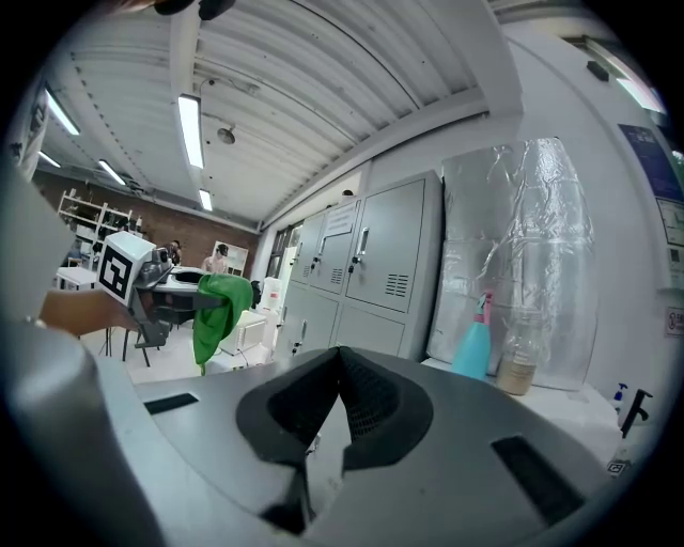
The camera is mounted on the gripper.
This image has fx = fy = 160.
[INFO] further back: the green cloth near <217, 315> or pixel <274, 241>: pixel <274, 241>
[INFO] Euclidean distance the teal spray bottle near <472, 349> to the green cloth near <217, 315> (inches): 19.5
[INFO] depth order the teal spray bottle near <472, 349> vs pixel <206, 237> - farther: pixel <206, 237>
[INFO] pixel <398, 283> depth from viewpoint (inches): 18.0
[INFO] pixel <468, 353> range from camera (inches): 11.4
[INFO] pixel <310, 146> z-depth (inches): 62.9
[INFO] which nearer pixel <260, 361> vs pixel <237, 230>: pixel <260, 361>
